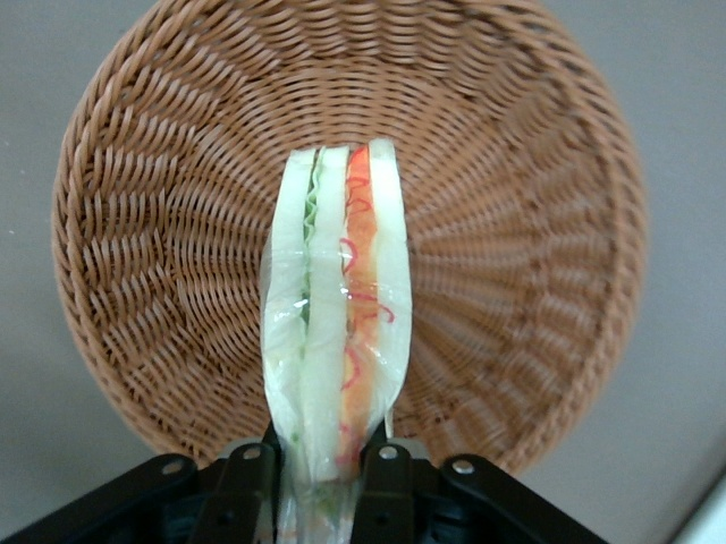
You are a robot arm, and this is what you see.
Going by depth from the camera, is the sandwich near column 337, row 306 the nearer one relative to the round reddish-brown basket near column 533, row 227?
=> Yes.
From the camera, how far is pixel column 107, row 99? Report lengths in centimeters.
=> 20.0 cm.
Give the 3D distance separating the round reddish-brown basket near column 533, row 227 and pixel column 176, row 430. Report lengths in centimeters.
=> 23.3 cm.
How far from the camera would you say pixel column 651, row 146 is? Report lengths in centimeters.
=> 25.2 cm.
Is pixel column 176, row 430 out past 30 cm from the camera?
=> No.
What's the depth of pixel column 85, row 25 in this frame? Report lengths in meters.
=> 0.244 m.
